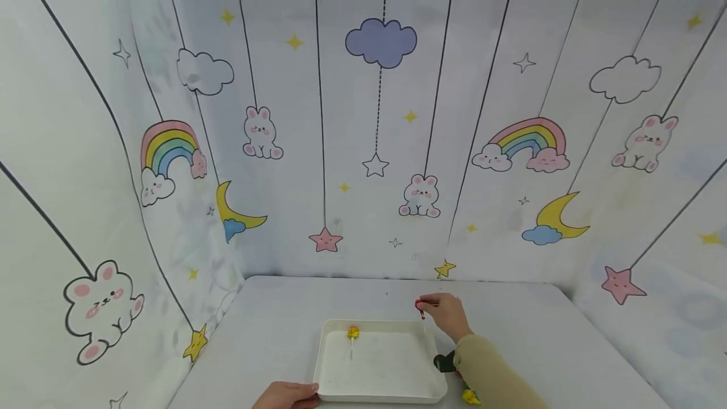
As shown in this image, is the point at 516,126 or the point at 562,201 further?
the point at 562,201

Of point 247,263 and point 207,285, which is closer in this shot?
point 207,285

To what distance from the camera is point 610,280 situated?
698 mm

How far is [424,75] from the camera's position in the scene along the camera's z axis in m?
0.571

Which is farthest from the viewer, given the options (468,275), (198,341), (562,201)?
(468,275)

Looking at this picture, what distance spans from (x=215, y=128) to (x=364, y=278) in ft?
2.102

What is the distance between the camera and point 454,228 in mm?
785

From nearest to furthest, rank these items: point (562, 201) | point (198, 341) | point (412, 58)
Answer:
point (412, 58) < point (198, 341) < point (562, 201)

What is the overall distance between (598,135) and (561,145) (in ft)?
0.264

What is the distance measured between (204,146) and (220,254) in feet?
1.002

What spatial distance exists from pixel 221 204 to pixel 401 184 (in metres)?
0.492

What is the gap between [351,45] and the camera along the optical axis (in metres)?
0.556

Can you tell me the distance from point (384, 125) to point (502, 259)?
59.3 centimetres

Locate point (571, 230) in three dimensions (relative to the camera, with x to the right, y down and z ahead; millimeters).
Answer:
(610, 85, 775)

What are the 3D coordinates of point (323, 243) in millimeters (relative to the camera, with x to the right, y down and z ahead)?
(-117, 134, 821)

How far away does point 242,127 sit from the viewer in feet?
2.168

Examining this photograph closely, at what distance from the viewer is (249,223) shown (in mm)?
797

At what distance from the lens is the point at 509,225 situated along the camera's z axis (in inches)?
30.48

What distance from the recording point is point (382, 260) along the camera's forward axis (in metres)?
0.847

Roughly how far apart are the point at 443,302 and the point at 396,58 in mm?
583

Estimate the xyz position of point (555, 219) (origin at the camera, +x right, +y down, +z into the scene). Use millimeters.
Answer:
(551, 46, 756)

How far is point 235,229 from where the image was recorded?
2.628 ft

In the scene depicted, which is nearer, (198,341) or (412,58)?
(412,58)
